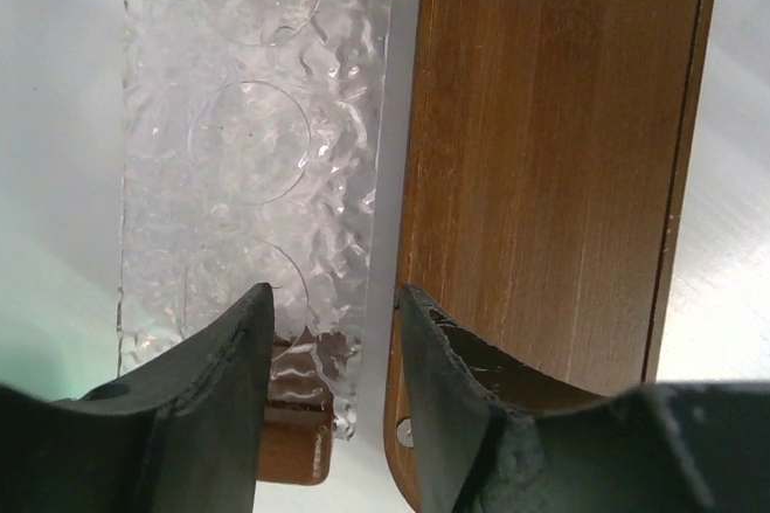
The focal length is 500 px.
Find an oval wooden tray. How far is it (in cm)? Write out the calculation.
Position in the image: (545, 163)
Edge pixels: (411, 135), (683, 177)
Size in pixels = √((683 - 411)² + (177 - 135)²) = 275 px
Real size ≈ 9.8 cm
Depth = focal length × real size / size in pixels = 500 × 9.8 / 275 = 17.8 cm
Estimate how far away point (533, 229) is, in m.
0.183
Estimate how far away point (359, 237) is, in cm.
20.8
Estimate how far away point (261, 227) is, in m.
0.207
